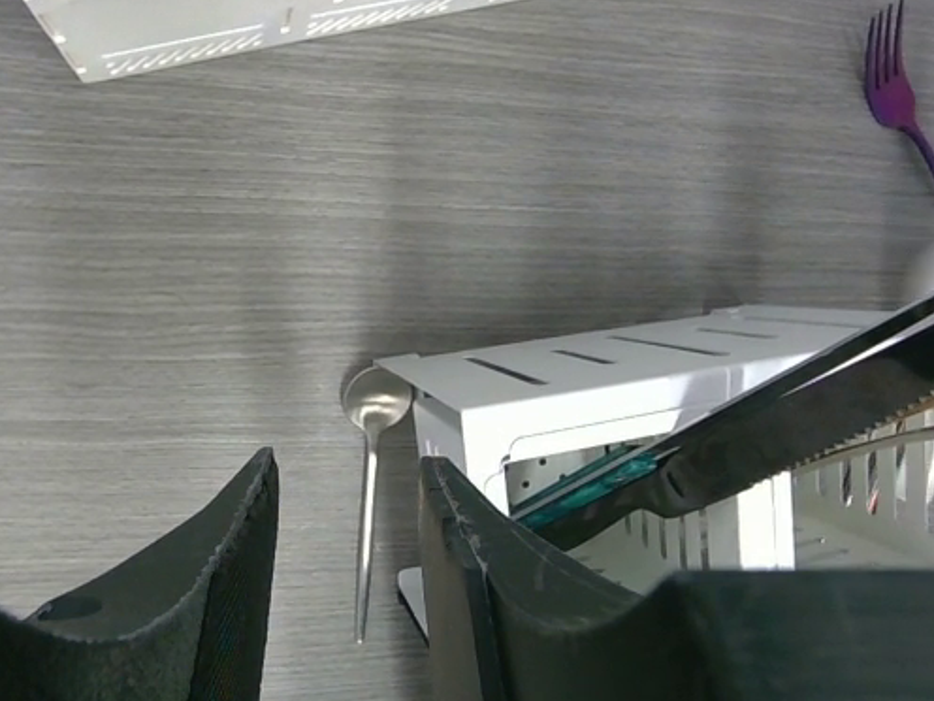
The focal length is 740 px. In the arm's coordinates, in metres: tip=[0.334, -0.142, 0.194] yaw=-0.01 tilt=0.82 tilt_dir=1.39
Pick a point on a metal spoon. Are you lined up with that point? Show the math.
Metal spoon: at (375, 398)
Where the gripper would land if lowered straight down: (283, 391)
Gap right in the picture: about 0.040 m
Gap up in the picture: about -0.004 m
Picture right, in the arm's axes = (cos(yaw), sin(yaw)) = (cos(-0.01), sin(-0.01)) = (1.000, -0.010)
Picture up, in the arm's axes = (-sin(yaw), cos(yaw)) = (0.010, 1.000)
Move = gap right * picture right + gap up * picture up = 0.040 * (1.000, -0.010) + (-0.004) * (0.010, 1.000) = (0.040, -0.004) m
Goal = tip + move = (0.334, -0.142) + (0.040, -0.004) = (0.374, -0.146) m
Length of the move = sqrt(0.040^2 + (-0.004)^2) = 0.040 m
Lined up (within 0.02 m)? 0.040 >= 0.02, so no
